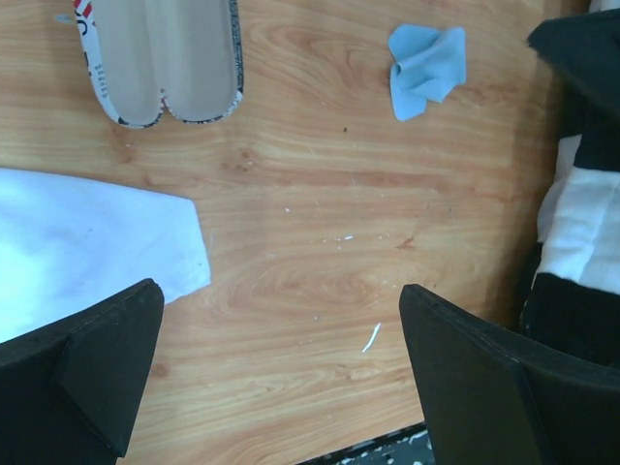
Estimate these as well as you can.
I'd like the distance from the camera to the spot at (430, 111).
0.429 m

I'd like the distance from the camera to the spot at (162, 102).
0.284 m

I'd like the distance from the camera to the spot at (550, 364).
0.080 m

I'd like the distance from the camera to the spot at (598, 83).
0.222 m

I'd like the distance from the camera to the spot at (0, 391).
0.062 m

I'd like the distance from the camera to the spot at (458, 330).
0.102 m

